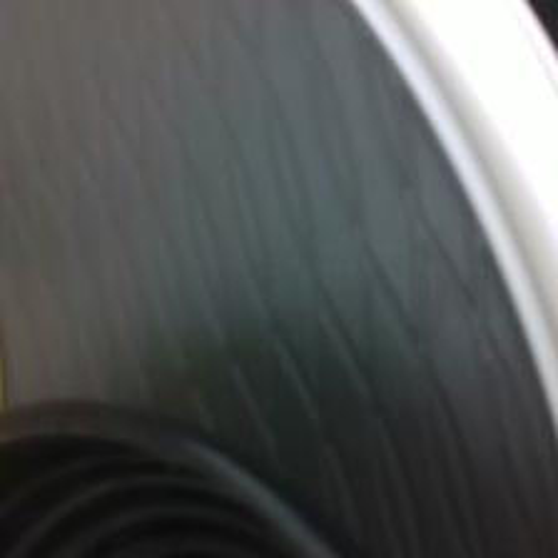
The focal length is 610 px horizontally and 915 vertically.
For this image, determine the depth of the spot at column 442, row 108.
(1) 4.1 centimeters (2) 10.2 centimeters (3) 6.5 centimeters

2

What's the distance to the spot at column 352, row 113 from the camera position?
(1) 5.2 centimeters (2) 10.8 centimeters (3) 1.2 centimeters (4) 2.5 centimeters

2

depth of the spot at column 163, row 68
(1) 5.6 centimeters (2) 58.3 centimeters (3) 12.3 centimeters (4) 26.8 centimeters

3

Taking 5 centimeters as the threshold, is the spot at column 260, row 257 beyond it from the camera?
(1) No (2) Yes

2

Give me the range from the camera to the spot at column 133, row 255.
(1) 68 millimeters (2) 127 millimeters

2

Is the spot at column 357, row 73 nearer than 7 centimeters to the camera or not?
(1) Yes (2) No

2

